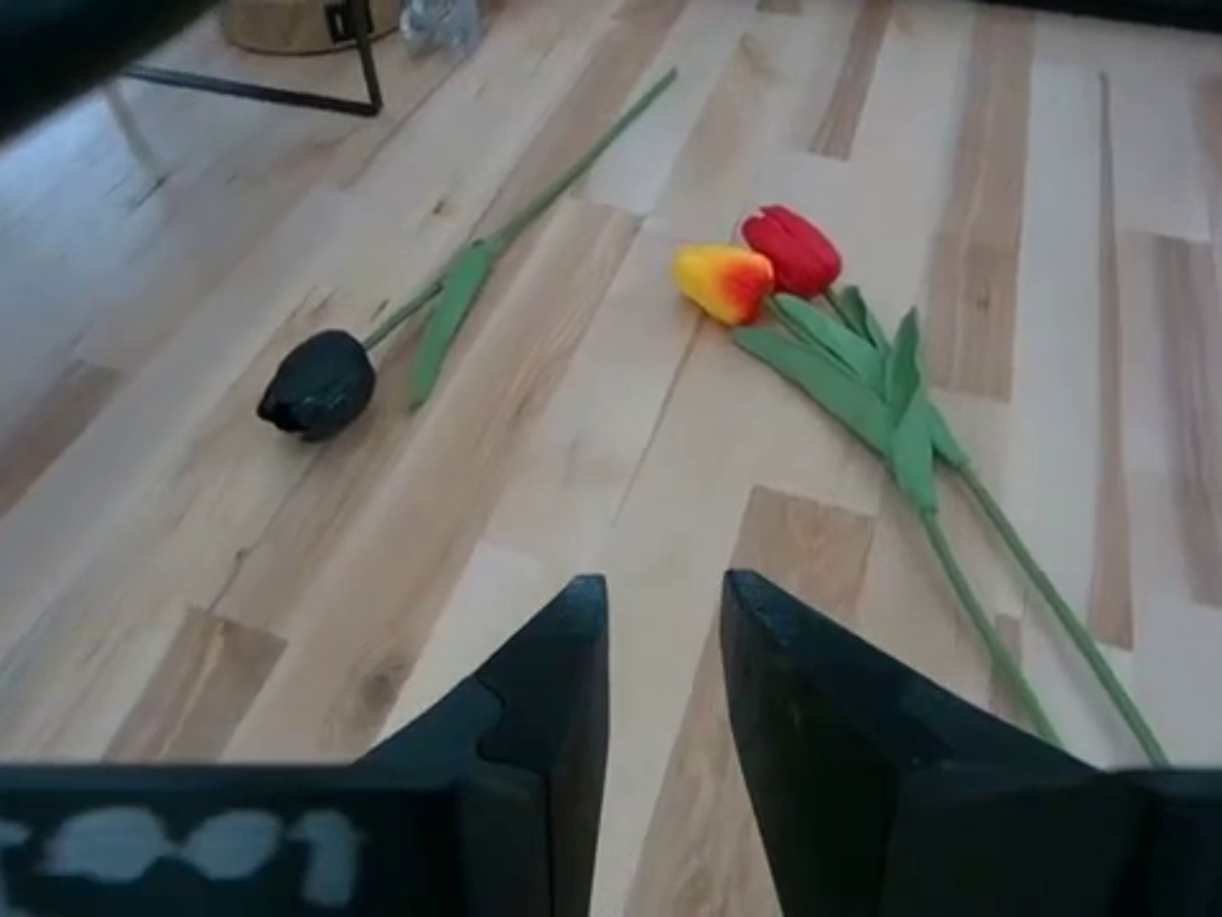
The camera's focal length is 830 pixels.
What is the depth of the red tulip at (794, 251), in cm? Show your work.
True span ≈ 4.7 cm
Edge pixels: (764, 206), (822, 293)
Span in pixels = √((822 − 764)² + (293 − 206)²) = 105 px
Distance = focal length × true span / span in pixels = 830 × 4.7 / 105 = 37.2 cm
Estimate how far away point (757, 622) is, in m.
0.087
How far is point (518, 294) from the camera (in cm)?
37.7
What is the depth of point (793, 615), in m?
0.089
